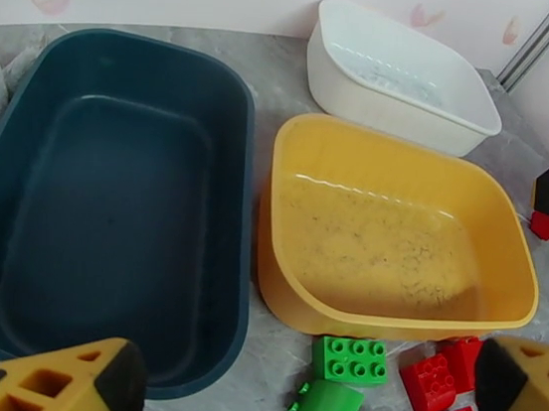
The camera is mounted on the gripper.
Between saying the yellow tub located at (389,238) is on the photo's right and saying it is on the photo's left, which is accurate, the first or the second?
the first
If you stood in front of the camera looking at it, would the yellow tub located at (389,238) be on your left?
yes
